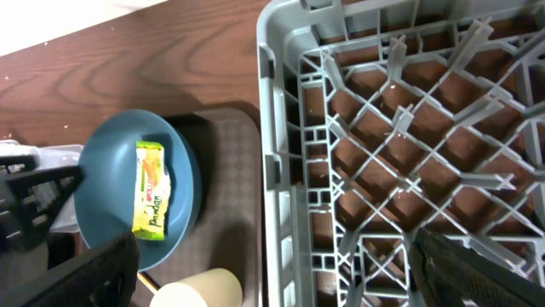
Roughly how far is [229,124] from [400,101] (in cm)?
20.1

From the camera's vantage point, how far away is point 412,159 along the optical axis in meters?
0.276

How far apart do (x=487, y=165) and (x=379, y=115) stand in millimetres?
104

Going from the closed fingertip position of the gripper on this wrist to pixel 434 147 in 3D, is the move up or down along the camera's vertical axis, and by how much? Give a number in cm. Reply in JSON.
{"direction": "up", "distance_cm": 3.9}

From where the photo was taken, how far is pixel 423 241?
88 mm

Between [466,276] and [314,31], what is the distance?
0.259 m

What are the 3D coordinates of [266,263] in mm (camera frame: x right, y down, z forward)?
(-4, 131, 324)

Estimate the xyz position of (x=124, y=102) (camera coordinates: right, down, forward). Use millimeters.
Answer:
(-227, -77, 430)

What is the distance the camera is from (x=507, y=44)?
0.242 meters

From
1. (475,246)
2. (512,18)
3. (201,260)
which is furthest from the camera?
(201,260)

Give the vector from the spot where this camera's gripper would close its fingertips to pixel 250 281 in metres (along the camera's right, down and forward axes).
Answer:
(-0.022, 0.120, 0.233)

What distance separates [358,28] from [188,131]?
0.245m

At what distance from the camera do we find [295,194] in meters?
0.264

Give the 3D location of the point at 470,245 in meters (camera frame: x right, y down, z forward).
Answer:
(0.174, 0.081, 0.237)

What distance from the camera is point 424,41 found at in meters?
0.273

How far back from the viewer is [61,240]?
0.426 metres

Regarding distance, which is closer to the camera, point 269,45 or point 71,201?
point 269,45

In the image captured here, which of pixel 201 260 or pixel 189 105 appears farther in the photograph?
pixel 189 105

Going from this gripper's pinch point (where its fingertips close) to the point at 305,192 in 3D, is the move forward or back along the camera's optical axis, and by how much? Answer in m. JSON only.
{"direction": "forward", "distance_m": 0.196}

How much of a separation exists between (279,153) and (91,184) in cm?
30.8

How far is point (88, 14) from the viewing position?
17.53 inches

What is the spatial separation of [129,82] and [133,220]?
0.211 metres

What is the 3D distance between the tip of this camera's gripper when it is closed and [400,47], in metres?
0.185

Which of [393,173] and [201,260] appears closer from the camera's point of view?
[393,173]

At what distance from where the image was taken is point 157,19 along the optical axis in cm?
41.8

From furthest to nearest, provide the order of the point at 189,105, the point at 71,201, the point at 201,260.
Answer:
the point at 71,201, the point at 189,105, the point at 201,260

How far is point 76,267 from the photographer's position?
6.8 cm
